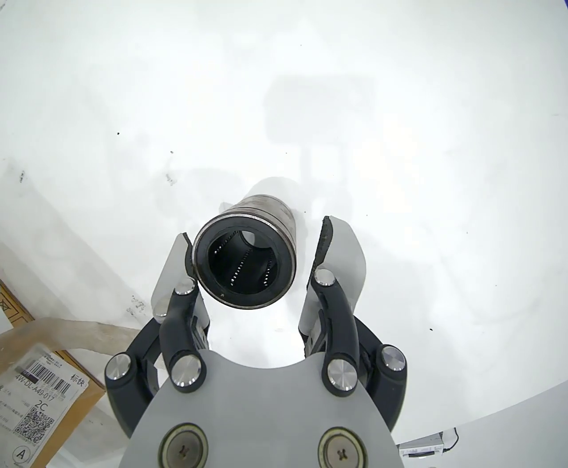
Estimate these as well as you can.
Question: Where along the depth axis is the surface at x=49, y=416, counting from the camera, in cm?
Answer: About 19.5cm

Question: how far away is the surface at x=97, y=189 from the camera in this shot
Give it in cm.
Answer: About 18.0cm

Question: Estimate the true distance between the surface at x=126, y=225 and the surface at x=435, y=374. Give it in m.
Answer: About 0.315m

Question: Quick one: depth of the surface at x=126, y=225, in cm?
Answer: About 18.6cm

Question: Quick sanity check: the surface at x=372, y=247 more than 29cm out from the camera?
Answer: No

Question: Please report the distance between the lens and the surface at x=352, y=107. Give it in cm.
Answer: About 14.2cm

